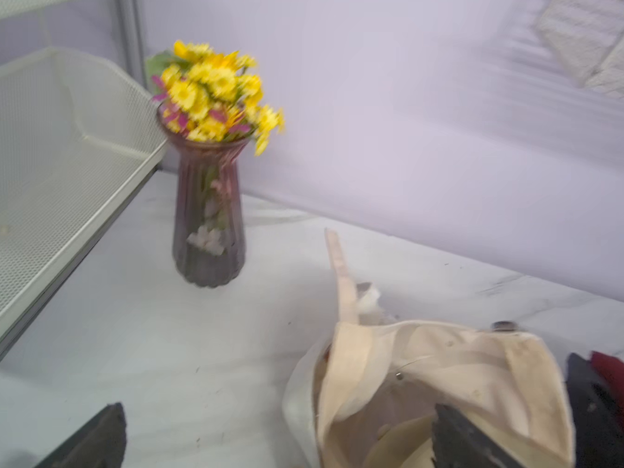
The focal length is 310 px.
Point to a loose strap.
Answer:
(343, 272)

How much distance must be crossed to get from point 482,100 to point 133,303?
523mm

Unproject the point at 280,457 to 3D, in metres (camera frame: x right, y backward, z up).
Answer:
(-0.033, -0.311, -0.216)

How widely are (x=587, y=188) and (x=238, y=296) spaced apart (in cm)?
53.1

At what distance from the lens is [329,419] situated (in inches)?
10.61

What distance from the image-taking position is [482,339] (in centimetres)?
28.3

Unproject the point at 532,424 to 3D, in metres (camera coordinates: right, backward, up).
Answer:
(0.185, -0.276, -0.151)

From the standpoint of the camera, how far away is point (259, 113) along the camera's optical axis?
279 mm

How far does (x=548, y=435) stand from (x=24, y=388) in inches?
19.38

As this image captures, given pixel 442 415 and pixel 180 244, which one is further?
pixel 180 244

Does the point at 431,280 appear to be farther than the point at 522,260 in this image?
No

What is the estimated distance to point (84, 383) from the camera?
12.12 inches

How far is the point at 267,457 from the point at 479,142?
0.47m

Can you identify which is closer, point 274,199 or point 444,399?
point 444,399

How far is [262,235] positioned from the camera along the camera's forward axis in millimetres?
513

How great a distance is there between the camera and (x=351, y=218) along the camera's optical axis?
602 mm

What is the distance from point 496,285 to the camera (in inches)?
22.02

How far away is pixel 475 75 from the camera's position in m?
0.43
